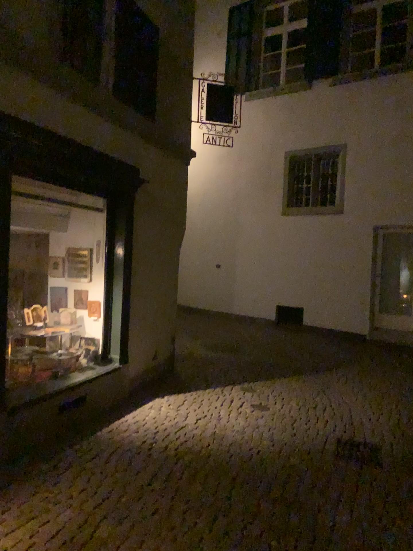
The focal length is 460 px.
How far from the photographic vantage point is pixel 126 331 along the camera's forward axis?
4.96 meters

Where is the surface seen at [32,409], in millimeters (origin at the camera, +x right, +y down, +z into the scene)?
(-1328, 1067, 3514)

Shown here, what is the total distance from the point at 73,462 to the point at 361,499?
6.75 ft

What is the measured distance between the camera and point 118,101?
4594 millimetres

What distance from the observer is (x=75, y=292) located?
485 cm

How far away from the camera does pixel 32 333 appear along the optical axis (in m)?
4.24

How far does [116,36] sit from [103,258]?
222 cm

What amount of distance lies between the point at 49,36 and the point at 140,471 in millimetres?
3360

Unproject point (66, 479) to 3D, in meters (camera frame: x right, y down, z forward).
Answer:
(-0.94, 1.42, 3.10)

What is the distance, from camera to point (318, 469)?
357 centimetres

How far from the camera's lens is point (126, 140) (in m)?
4.78

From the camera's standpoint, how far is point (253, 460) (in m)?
3.61

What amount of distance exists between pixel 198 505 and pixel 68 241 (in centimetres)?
297

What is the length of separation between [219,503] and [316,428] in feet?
5.68

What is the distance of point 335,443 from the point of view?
4.09 meters

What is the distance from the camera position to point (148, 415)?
14.3 ft

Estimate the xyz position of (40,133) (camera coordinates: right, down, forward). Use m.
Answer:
(-1.22, -1.00, 3.39)

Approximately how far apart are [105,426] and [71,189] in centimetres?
215
